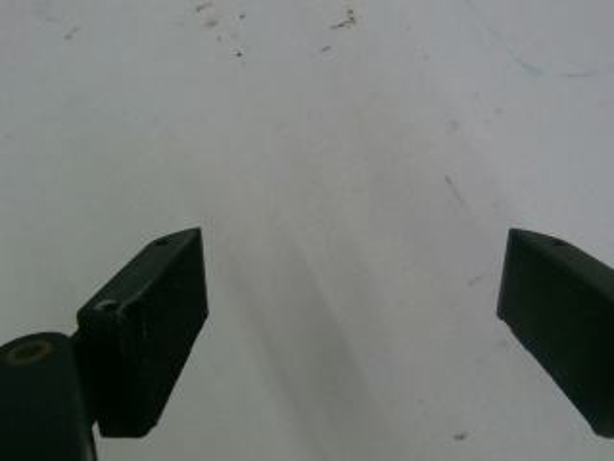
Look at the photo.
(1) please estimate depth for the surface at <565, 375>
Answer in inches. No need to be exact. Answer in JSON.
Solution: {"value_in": 3}
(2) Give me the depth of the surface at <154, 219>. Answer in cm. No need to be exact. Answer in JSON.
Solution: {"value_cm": 18}
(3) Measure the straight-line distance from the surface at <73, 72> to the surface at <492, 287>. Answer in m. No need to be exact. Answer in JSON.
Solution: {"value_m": 0.21}
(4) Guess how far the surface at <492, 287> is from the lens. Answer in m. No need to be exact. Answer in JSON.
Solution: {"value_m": 0.17}
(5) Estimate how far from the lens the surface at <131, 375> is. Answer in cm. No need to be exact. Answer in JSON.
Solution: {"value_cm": 7}
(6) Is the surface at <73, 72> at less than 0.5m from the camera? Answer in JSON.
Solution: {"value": true}
